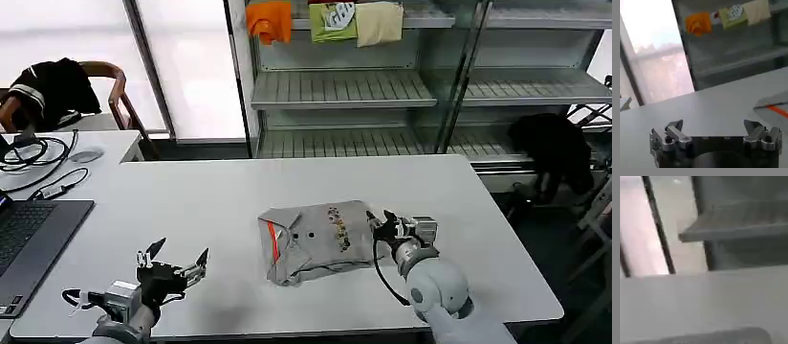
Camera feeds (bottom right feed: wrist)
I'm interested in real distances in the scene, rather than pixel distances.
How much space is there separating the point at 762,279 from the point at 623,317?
9.11 inches

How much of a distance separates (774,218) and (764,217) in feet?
0.164

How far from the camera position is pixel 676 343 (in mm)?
320

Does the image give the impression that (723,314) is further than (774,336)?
Yes

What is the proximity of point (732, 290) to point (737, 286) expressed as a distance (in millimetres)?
12

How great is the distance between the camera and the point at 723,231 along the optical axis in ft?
3.569

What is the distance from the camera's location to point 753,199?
139.3 centimetres

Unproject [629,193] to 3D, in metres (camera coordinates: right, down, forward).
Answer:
(-0.418, -0.384, 1.851)

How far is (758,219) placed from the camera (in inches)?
44.38

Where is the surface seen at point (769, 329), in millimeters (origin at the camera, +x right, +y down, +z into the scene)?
(83, 88, 345)

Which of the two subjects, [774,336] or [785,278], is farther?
[785,278]

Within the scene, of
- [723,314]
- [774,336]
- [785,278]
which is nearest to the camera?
[774,336]

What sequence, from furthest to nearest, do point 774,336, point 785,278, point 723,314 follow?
1. point 785,278
2. point 723,314
3. point 774,336

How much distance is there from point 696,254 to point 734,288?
4.441 feet

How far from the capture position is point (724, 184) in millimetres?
1407

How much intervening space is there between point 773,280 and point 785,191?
38.14 inches

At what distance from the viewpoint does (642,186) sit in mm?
1805

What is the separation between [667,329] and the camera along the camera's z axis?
1.323 feet

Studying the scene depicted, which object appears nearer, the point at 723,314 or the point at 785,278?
the point at 723,314

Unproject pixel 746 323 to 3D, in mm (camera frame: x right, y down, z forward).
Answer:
(56, 85, 371)

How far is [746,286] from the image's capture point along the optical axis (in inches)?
18.64

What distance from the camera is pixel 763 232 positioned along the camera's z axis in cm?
104.1

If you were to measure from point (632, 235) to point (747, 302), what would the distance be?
162.9cm
